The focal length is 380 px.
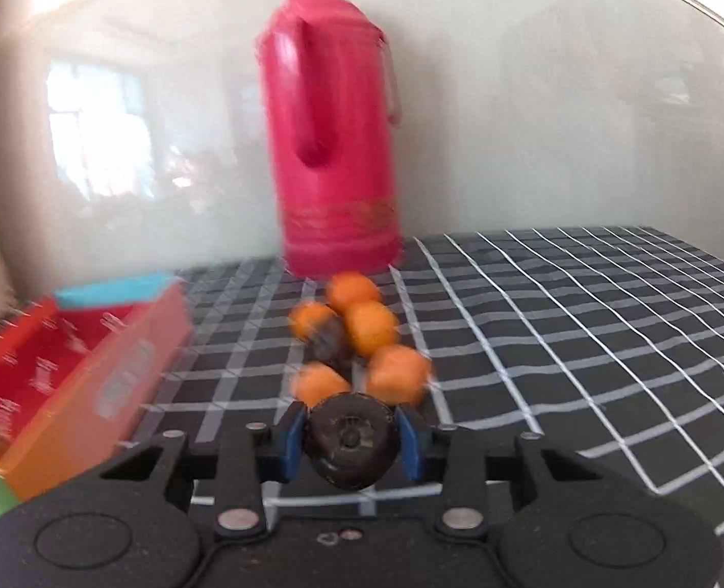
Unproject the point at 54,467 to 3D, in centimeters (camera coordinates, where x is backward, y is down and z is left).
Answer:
(-12.2, 8.0, 14.7)

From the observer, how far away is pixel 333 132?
1.172ft

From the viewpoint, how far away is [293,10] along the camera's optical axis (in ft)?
1.060

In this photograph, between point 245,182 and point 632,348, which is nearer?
point 632,348

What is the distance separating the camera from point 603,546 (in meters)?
0.040

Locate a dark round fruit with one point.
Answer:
(351, 446)

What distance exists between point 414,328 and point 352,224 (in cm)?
15.4

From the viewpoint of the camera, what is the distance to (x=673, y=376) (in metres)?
0.191

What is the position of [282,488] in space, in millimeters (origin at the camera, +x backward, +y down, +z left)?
(-160, 91, 37)

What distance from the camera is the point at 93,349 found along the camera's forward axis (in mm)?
304

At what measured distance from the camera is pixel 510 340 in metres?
0.264

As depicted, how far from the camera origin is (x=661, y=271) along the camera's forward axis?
1.178 ft

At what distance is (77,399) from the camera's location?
153mm

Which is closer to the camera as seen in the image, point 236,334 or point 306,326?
point 306,326

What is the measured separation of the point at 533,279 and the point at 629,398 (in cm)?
19.8

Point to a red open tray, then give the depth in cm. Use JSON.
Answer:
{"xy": [80, 383], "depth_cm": 15.9}

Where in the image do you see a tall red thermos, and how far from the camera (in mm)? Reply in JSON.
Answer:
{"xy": [335, 143], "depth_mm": 363}

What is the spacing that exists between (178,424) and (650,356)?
33.0 cm

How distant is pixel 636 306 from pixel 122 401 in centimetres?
42.3

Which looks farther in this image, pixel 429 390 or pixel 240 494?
pixel 429 390
